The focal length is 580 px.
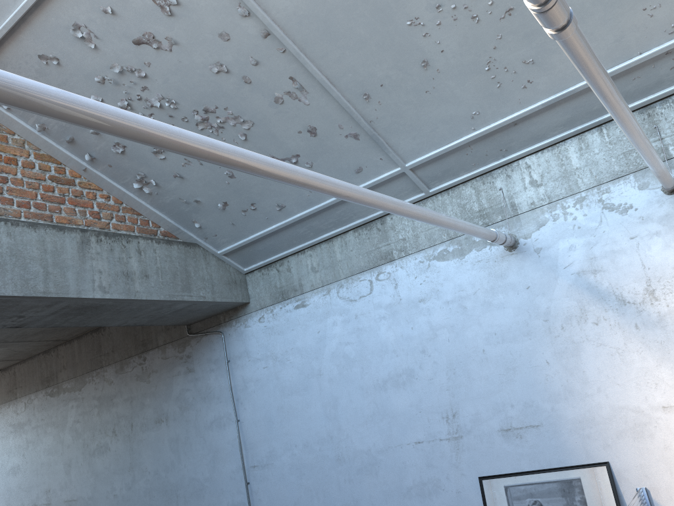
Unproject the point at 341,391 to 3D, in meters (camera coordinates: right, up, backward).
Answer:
(0.04, -1.43, -6.01)

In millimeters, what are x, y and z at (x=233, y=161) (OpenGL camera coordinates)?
(-417, 372, -2365)

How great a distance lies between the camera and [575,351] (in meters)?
4.72

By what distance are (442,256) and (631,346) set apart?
5.75 feet

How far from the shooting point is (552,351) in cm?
482

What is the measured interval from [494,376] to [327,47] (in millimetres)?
3068

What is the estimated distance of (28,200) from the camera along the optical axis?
5.17 metres

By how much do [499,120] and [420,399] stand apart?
261 centimetres

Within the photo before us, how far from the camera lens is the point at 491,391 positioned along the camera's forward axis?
5.09 m

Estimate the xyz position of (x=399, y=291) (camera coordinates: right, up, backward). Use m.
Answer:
(0.62, -0.38, -5.71)

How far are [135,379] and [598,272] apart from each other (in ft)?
20.0

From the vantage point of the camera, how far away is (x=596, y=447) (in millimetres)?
4567

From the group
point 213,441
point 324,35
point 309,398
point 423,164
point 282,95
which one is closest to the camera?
point 324,35

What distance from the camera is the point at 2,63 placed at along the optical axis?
467 cm

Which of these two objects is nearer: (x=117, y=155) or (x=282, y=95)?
(x=282, y=95)

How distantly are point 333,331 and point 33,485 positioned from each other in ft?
21.0

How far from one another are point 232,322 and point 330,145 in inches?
112

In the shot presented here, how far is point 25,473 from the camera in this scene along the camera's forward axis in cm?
946

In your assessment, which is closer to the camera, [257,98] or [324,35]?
[324,35]

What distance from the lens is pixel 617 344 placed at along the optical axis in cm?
454

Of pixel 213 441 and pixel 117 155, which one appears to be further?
pixel 213 441

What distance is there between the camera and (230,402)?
6.92 m

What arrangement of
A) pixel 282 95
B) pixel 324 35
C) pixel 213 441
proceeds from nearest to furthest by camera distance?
pixel 324 35 < pixel 282 95 < pixel 213 441
